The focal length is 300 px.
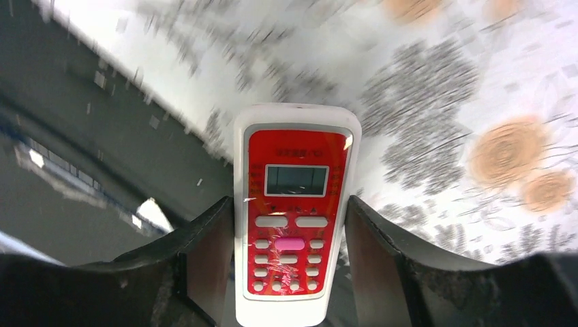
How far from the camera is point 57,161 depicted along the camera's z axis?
0.147m

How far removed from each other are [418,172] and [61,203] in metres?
0.195

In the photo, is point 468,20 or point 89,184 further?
point 89,184

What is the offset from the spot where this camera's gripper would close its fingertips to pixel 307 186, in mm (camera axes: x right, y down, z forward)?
(7, -10, -27)

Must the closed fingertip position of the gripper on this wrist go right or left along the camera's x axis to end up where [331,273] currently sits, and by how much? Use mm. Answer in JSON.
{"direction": "right", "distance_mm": 20}

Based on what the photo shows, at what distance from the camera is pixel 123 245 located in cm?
17.2

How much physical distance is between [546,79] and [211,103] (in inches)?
6.48

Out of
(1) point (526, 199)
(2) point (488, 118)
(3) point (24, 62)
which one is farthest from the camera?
(1) point (526, 199)

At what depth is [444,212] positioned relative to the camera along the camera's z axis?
0.582 ft

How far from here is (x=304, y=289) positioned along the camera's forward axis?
145mm

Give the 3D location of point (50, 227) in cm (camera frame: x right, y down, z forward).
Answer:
(-13.5, 3.4, 16.3)

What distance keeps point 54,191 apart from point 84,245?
0.122ft

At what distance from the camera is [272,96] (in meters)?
0.141

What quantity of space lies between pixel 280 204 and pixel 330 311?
12.0 centimetres

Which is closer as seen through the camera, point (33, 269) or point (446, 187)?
point (33, 269)

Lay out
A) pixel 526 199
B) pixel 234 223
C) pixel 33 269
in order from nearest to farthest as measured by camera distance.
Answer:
1. pixel 33 269
2. pixel 234 223
3. pixel 526 199

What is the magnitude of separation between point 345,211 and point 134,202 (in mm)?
115

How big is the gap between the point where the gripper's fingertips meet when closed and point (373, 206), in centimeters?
5.4

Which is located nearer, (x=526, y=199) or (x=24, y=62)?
(x=24, y=62)

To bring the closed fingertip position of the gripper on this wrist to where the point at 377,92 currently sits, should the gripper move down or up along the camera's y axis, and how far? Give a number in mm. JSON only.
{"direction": "up", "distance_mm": 54}

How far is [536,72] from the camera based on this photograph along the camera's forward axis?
14.3cm

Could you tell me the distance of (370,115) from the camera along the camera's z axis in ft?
0.484

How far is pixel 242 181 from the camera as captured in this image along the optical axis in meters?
0.120

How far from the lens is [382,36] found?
0.131 metres

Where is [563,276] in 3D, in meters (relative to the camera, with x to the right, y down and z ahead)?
(0.029, 0.012, 0.032)

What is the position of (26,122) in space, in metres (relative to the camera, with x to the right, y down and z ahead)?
(-0.126, -0.021, 0.139)
